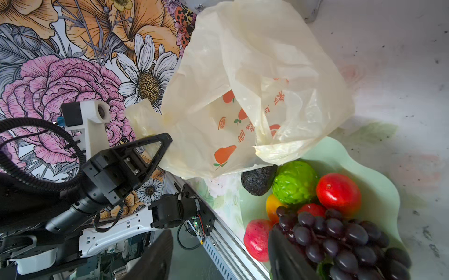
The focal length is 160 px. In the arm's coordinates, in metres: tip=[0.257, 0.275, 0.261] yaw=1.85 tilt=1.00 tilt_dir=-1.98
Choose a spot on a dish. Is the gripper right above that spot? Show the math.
Dish: at (383, 184)
Where the gripper would land: (319, 197)
Error right in the image ≈ 0.060 m
Error up in the image ≈ 0.019 m
Image right, in the arm's axes = (cos(yaw), sin(yaw)) = (cos(1.85), sin(1.85)) = (-0.276, 0.961)
Image up, in the arm's axes = (-sin(yaw), cos(yaw)) = (-0.961, -0.276)
Move = error right × image right + error up × image up = 0.060 × (-0.276, 0.961) + 0.019 × (-0.961, -0.276) = (-0.035, 0.052) m
Goal = tip + move = (0.257, 0.275) + (-0.035, 0.052) = (0.222, 0.327) m
Distance to move = √((-0.035)² + 0.052²) = 0.063 m
Lined up (within 0.02 m)? 0.063 ≥ 0.02, so no
